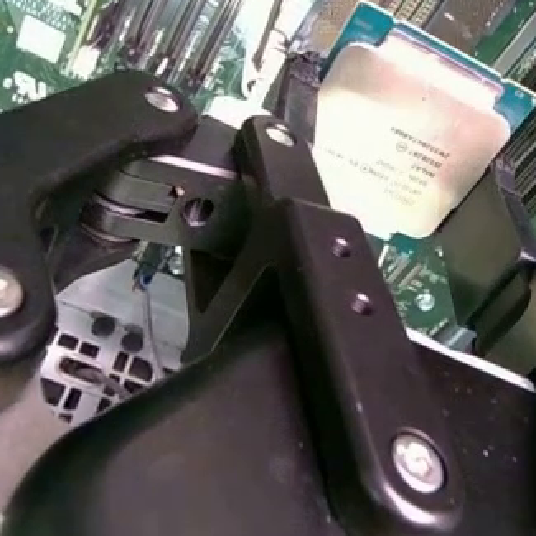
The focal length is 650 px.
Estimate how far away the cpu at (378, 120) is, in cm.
15.3
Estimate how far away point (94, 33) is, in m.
0.18
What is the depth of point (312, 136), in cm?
12.3
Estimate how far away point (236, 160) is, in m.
0.11
